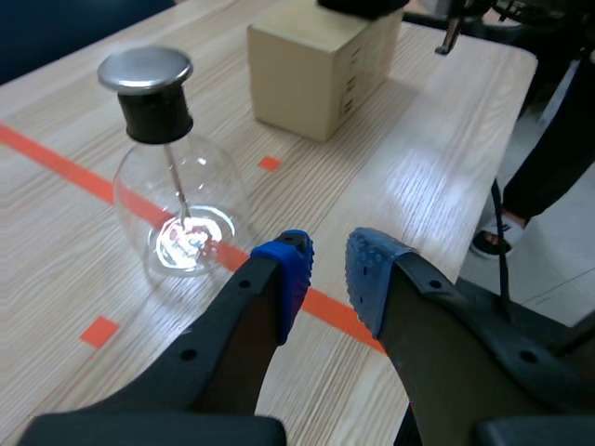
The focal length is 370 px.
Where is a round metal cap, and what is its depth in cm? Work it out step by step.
Location: (137, 72)
Edges: (99, 77), (192, 64)
Span in the image = √((192 − 99)² + (77 − 64)²) = 94 px
True span ≈ 4.8 cm
Distance = focal length × true span ÷ span in the image = 370 × 4.8 ÷ 94 = 18.9 cm
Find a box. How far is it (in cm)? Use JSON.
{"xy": [319, 59], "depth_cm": 33.6}
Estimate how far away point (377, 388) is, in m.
0.24
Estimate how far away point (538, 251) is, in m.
1.24
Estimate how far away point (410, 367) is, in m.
0.10
